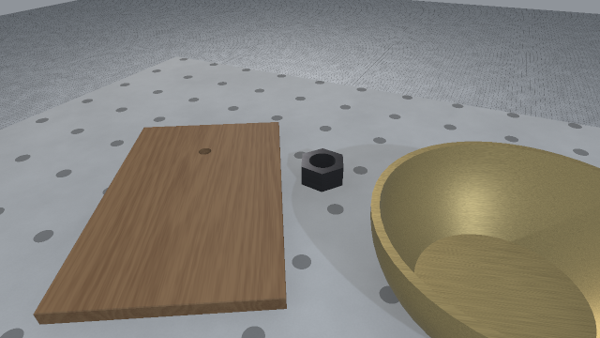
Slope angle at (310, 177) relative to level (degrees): 90
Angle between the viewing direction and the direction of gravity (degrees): 56
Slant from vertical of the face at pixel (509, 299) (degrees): 90
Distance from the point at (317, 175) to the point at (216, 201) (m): 0.076
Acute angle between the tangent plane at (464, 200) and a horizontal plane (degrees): 58
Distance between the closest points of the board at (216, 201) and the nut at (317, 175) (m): 0.015
